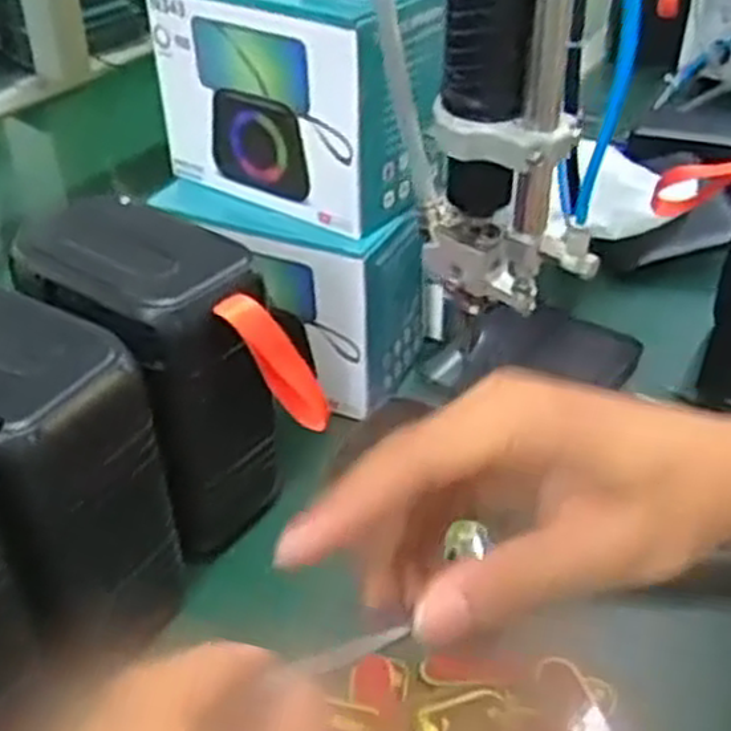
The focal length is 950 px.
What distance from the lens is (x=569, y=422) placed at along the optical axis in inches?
12.06

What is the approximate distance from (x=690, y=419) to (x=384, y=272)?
230mm

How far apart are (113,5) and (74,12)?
8.4 cm

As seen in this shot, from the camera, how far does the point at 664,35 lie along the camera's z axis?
0.990 metres

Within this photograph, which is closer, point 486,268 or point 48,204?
point 486,268

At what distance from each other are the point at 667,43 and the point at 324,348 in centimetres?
65.7

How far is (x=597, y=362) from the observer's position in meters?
0.619

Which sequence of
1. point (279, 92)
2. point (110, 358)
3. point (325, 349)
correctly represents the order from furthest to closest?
point (325, 349)
point (279, 92)
point (110, 358)

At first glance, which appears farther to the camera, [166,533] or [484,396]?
[166,533]

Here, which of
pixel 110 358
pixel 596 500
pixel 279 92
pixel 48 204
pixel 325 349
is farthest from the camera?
pixel 48 204

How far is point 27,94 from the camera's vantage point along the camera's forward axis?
3.255 ft

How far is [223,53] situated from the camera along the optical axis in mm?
500

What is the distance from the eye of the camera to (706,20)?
0.930 metres

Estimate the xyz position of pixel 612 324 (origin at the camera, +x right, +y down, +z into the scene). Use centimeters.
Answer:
(16.8, -2.8, 64.4)

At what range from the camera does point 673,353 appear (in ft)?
2.041

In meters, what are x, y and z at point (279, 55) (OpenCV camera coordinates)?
(-0.043, -0.155, 0.475)

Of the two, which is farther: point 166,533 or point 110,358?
point 166,533

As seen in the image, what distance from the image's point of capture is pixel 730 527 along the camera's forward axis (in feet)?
1.014

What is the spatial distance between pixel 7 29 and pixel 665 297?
2.577 ft

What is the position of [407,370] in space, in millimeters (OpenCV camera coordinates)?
(26, 3, 590)

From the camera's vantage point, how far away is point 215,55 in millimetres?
505

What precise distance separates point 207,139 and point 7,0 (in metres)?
0.631

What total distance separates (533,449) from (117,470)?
0.179m
